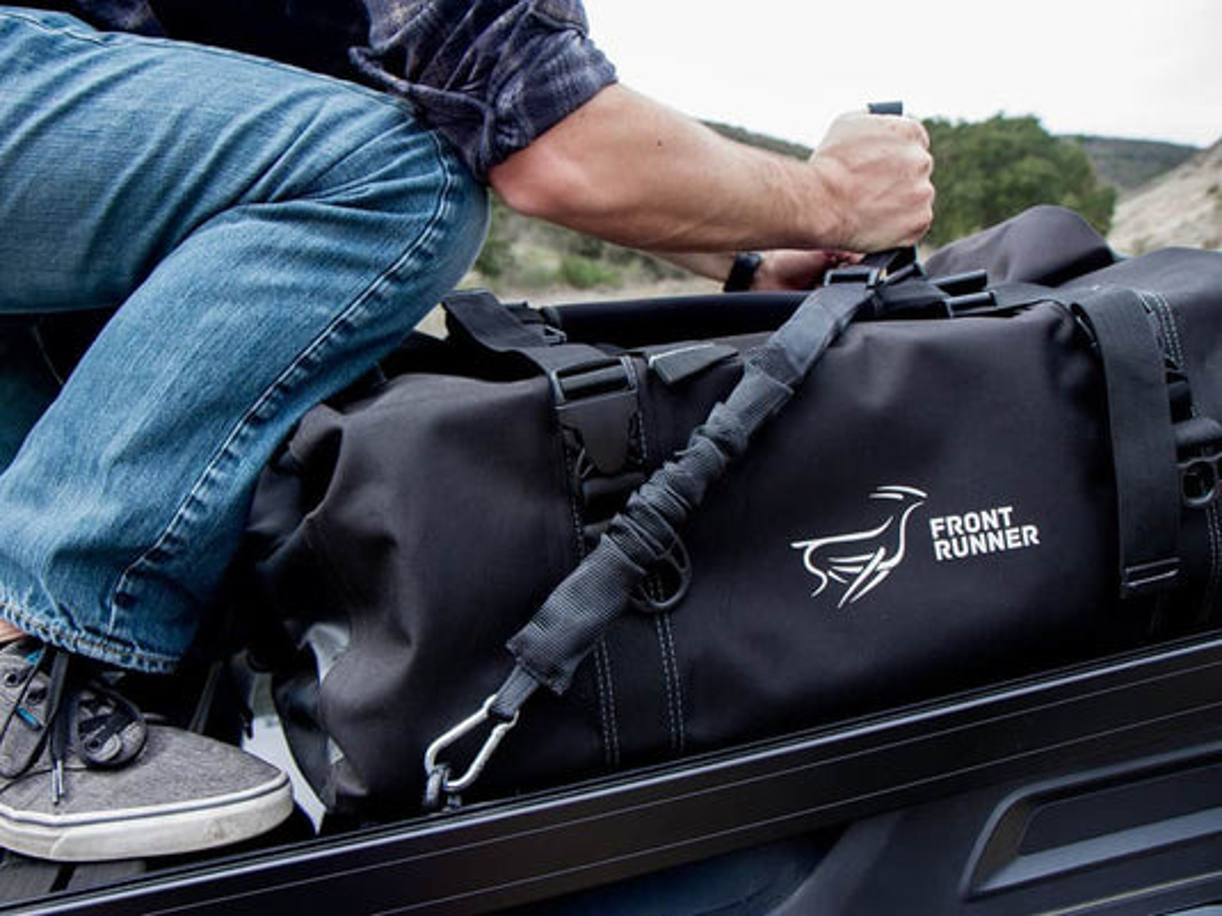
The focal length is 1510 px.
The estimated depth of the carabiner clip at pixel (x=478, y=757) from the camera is 89 cm.
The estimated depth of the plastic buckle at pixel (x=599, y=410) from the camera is 90 cm.
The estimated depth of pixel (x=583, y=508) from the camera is 92 cm.
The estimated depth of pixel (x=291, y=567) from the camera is 97 cm.
